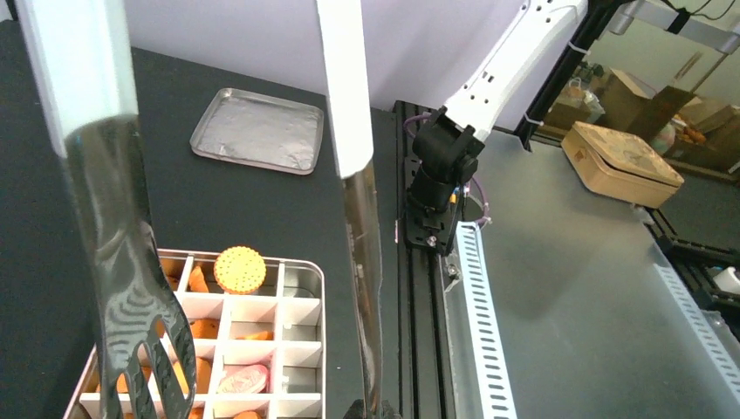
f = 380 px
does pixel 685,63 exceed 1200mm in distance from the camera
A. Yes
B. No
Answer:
A
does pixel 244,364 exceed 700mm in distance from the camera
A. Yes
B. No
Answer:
B
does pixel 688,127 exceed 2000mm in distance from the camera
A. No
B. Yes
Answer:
B
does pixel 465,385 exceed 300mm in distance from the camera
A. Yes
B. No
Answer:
A
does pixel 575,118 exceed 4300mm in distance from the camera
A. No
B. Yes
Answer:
A
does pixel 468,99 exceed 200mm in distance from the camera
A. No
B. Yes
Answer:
B
